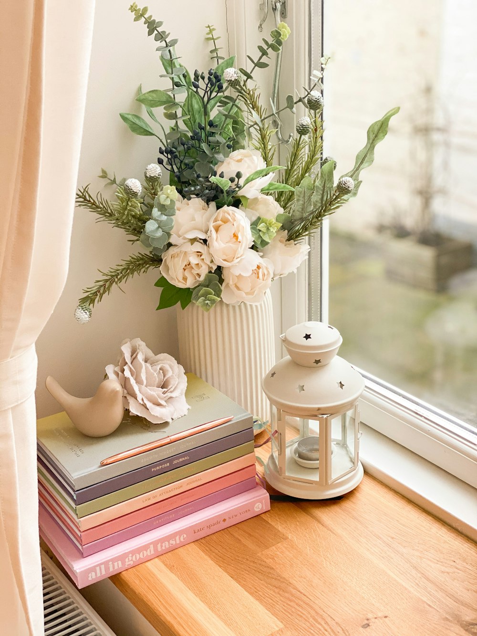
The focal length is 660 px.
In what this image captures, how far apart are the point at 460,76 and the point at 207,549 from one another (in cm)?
81

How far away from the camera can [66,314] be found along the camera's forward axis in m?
1.15

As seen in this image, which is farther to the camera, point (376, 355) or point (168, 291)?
point (376, 355)

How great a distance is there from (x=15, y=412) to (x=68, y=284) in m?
0.40

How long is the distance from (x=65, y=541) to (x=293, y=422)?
0.48 m

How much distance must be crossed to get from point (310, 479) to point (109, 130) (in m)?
0.66

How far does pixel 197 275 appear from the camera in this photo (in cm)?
102

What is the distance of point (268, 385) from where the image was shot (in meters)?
1.04

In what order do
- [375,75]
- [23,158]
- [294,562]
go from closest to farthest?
[23,158] < [294,562] < [375,75]

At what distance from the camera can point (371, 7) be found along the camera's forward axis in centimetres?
111

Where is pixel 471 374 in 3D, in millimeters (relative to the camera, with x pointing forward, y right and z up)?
(1110, 392, -95)

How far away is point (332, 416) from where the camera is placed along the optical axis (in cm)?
100

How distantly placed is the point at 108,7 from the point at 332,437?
0.82 meters

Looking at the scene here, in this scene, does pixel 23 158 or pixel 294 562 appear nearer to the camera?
pixel 23 158

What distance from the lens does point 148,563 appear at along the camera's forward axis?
0.96m

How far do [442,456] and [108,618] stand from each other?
1.99 feet

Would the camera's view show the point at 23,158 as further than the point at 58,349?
No

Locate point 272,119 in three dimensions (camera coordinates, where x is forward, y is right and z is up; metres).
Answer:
(1.21, 0.06, 0.36)

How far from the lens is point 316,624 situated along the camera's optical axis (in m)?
0.84

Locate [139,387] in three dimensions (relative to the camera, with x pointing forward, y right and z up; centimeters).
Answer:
(101, -15, -11)

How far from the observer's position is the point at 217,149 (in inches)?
40.8

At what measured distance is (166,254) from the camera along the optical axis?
3.41 ft

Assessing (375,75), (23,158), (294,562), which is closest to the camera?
(23,158)
